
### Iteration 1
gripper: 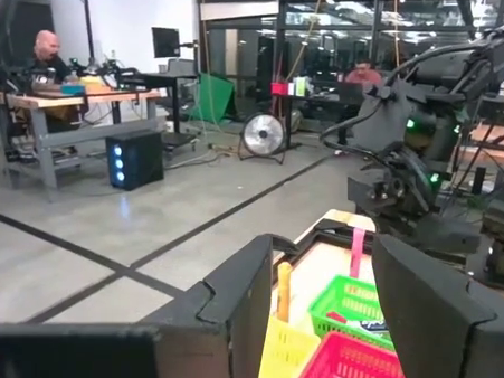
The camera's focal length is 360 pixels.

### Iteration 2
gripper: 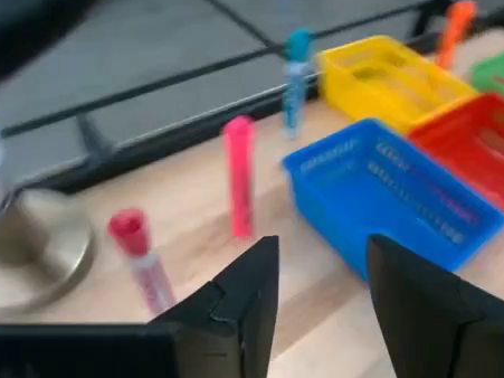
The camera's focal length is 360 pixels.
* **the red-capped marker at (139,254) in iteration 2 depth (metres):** 0.20
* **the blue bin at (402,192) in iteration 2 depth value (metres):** 0.33

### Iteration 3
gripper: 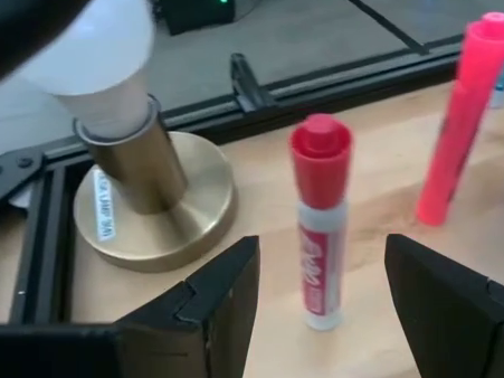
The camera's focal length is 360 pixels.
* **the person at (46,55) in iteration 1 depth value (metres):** 3.51
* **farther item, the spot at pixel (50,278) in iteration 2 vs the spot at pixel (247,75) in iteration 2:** spot at pixel (247,75) in iteration 2

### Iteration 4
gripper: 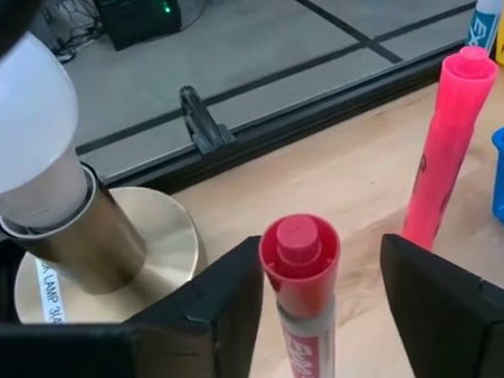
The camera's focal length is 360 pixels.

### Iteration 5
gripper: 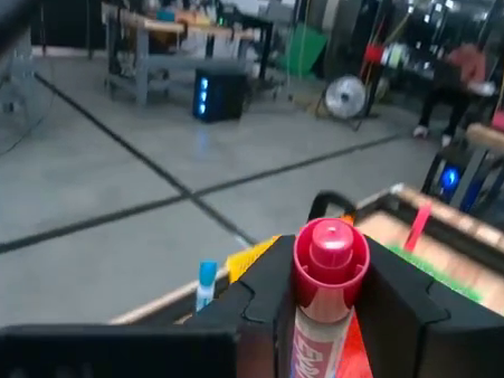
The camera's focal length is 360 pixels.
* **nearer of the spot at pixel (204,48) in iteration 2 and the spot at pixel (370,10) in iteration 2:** spot at pixel (204,48) in iteration 2

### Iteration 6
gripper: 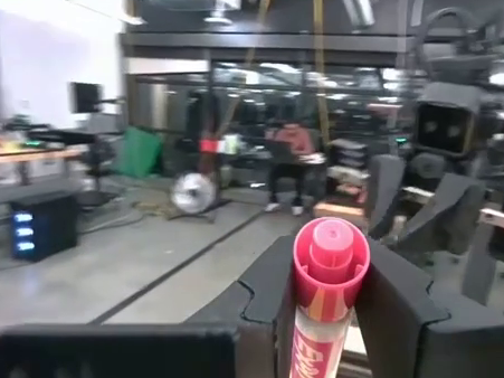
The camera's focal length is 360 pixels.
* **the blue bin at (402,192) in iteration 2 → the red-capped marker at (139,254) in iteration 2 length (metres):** 0.24
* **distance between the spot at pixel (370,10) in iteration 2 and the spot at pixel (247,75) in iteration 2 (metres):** 1.28
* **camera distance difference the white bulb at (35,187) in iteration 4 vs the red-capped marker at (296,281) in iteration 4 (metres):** 0.05
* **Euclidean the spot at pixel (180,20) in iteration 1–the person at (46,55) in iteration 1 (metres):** 2.38
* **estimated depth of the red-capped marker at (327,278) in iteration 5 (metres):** 0.08
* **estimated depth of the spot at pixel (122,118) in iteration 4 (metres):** 1.91
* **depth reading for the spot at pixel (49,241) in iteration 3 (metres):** 0.22
